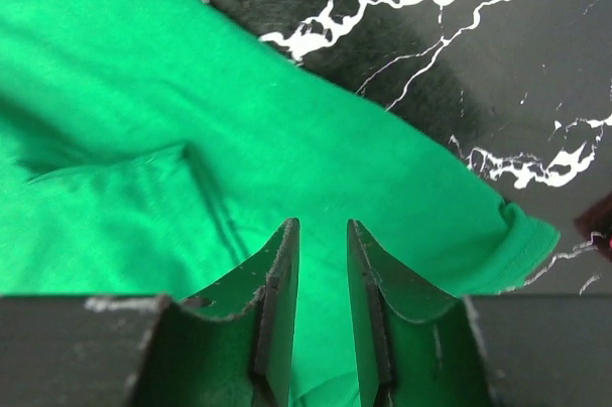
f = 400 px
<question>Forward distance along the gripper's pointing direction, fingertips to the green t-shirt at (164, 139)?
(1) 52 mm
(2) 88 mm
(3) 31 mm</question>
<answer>(1) 52 mm</answer>
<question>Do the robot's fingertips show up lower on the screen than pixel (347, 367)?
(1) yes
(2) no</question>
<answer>(2) no</answer>
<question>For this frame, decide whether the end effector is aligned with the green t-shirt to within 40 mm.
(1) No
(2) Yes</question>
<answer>(1) No</answer>
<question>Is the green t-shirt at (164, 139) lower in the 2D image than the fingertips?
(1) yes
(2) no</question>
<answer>(2) no</answer>
